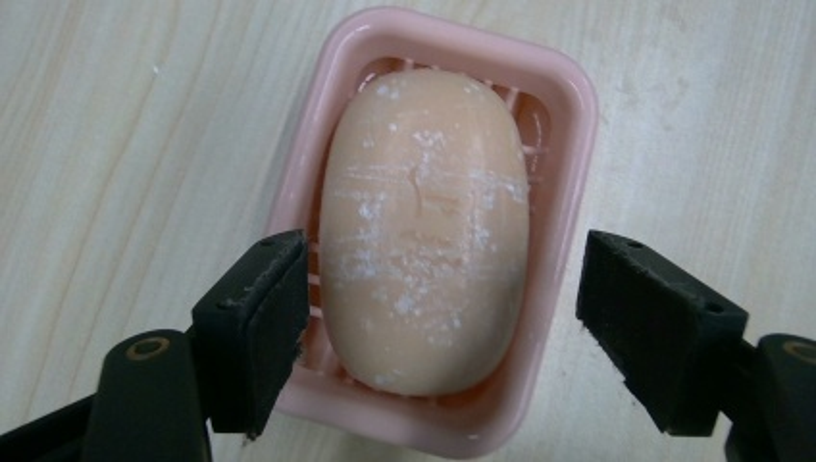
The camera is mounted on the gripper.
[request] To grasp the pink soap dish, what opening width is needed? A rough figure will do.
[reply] To fit around the pink soap dish, the fingers should spread 9 cm.
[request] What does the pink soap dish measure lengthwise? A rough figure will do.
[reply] The physical length of the pink soap dish comes to roughly 12 cm.
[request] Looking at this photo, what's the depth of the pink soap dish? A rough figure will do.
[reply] The distance from the camera to the pink soap dish is 13 cm.
